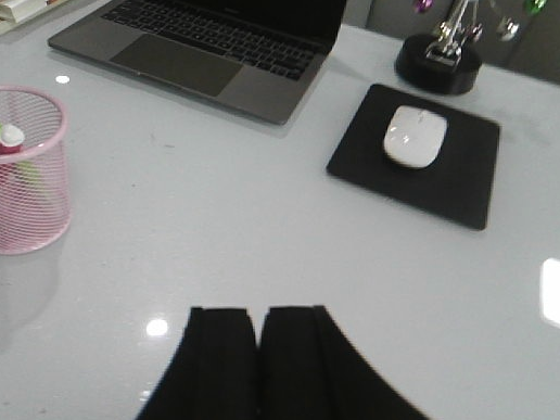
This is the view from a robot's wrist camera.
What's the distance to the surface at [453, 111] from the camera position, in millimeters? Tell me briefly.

The range from the camera to the surface at [453, 111] is 679 mm.

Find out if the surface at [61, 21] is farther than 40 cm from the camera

Yep

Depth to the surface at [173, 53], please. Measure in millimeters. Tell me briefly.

The surface at [173, 53] lies at roughly 646 mm from the camera.

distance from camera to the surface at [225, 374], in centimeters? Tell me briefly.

The camera sees the surface at [225, 374] at a depth of 8.9 cm.

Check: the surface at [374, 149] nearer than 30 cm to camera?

Nope

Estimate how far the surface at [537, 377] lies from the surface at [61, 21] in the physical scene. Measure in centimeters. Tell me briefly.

The surface at [537, 377] lies at a distance from the surface at [61, 21] of about 65.8 cm.

